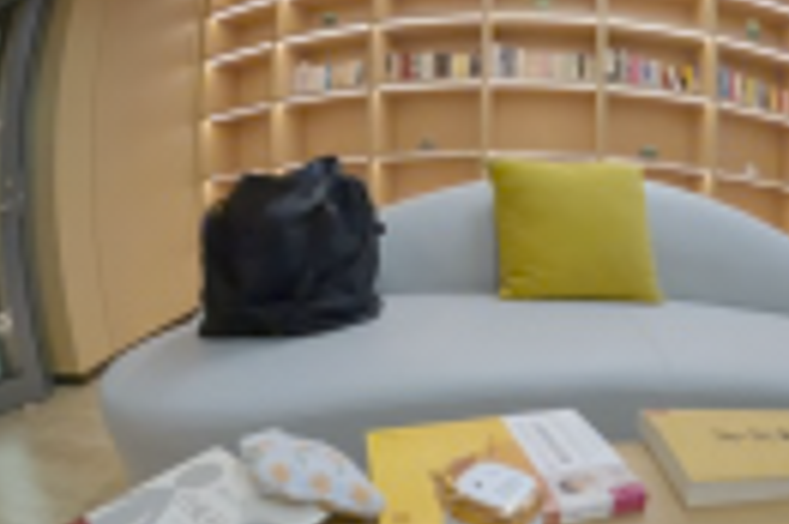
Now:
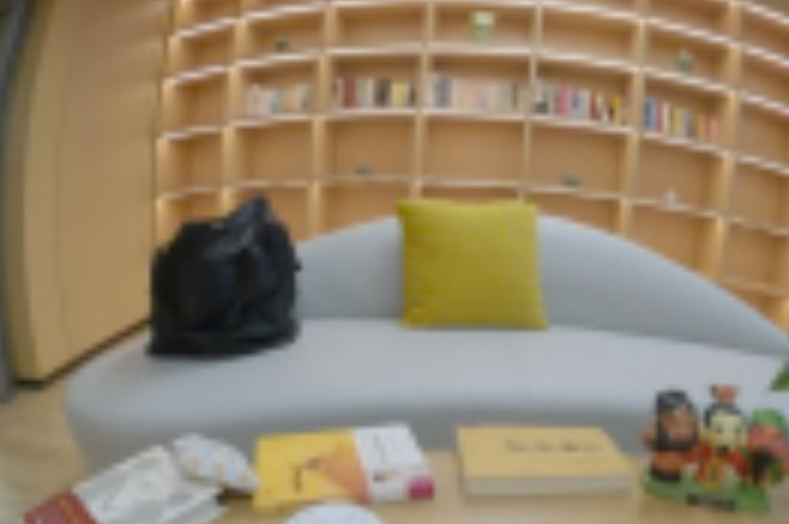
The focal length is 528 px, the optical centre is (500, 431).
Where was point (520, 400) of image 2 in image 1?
[666, 380]
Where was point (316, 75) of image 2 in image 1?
[369, 49]
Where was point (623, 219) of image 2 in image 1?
[705, 193]
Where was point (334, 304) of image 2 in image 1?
[418, 276]
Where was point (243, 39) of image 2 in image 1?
[287, 16]
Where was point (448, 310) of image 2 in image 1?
[554, 281]
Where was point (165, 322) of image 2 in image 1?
[221, 297]
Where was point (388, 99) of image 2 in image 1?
[449, 71]
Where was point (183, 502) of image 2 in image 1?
out of view
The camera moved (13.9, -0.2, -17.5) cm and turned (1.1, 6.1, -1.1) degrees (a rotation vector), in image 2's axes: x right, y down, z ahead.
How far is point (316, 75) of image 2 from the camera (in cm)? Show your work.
In image 1: (369, 49)
Lens distortion: too large to triangulate
Estimated depth ≈ 218.0 cm
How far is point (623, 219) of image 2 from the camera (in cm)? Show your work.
In image 1: (705, 193)
Lens distortion: too large to triangulate
Estimated depth ≈ 262.2 cm
